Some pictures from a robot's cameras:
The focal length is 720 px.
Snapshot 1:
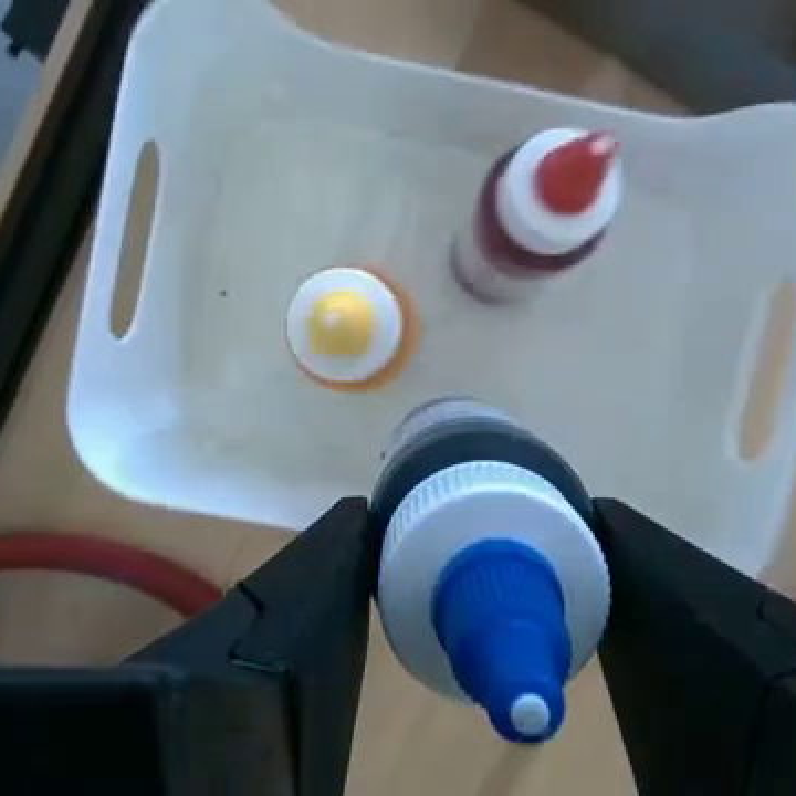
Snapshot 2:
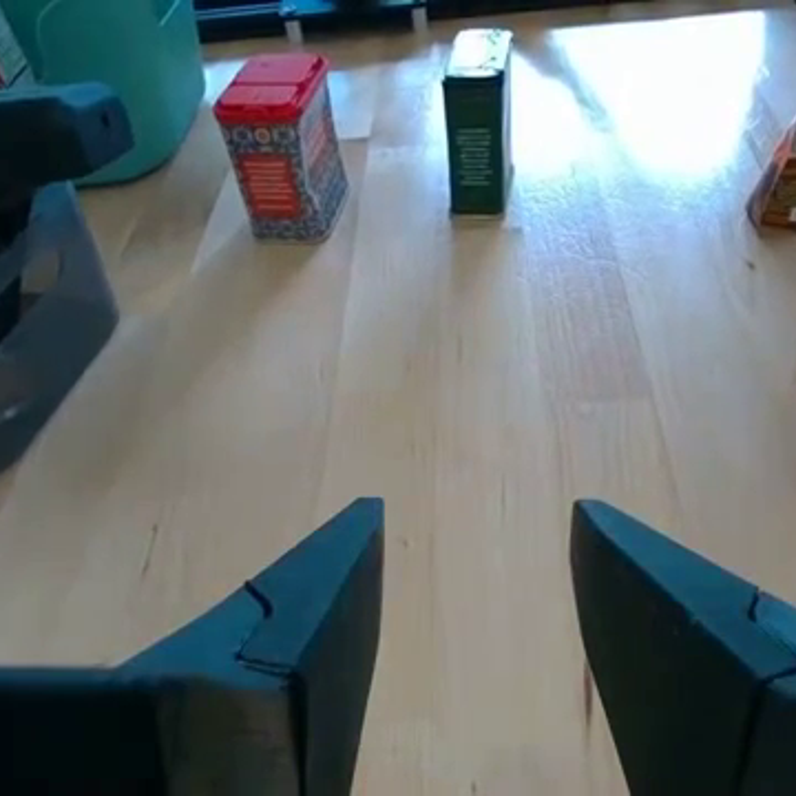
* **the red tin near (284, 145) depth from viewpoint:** 0.36 m.
